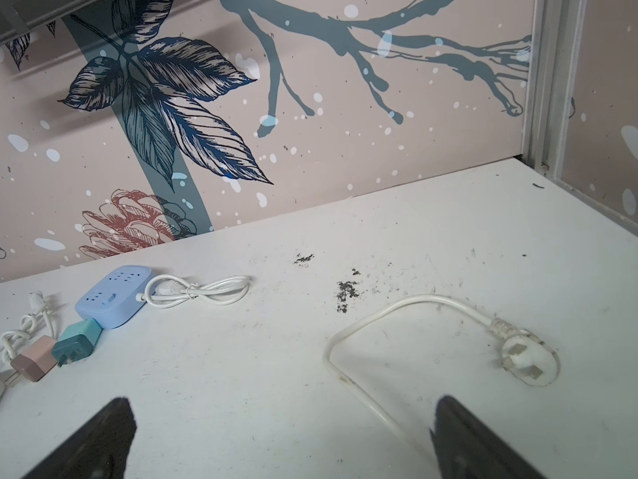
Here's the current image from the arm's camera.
- Which sits closer to the camera, the surface at (347, 317) or the flat plug at (528, 360), in this frame?
= flat plug at (528, 360)
- Could you work out the distance between the flat plug at (528, 360) and the surface at (88, 146) (mm)? Roughly is fine. Digits only.
= 671
- depth of the surface at (475, 437)
[mm] Roughly is fine. Digits only.
= 81
- Give me the range from the camera to the surface at (490, 66). [mm] Roughly is fine. Digits only.
= 478
